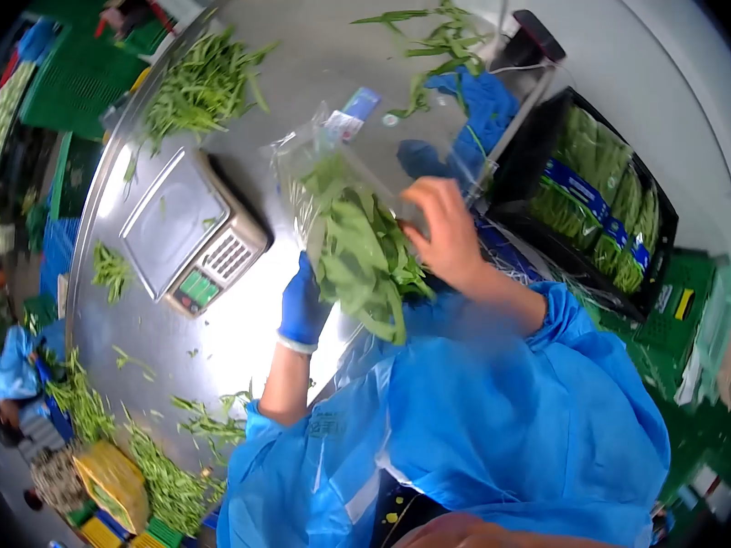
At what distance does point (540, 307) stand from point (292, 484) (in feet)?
1.204

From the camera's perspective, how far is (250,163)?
637 mm

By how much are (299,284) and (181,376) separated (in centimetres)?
74.0

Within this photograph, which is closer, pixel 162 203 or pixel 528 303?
pixel 528 303

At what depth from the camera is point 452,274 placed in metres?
0.341

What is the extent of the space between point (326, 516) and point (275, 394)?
0.261 meters

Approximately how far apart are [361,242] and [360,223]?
0.021 meters

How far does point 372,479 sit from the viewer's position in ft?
0.531

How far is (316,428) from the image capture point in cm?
25.8

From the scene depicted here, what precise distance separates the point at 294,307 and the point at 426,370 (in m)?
0.204

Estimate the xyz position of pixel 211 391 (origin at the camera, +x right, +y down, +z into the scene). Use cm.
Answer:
(-50.7, 38.3, 76.7)

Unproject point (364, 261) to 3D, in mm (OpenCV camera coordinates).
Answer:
(-1, -14, 309)

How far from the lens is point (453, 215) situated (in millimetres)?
305

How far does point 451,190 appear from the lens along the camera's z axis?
30.7cm

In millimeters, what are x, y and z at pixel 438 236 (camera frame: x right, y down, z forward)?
(83, -42, 312)

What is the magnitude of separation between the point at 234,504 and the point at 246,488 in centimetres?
2.3

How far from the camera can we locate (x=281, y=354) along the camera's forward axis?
0.377 metres

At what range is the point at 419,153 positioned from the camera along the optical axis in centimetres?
59.2

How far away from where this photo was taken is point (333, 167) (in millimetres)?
466
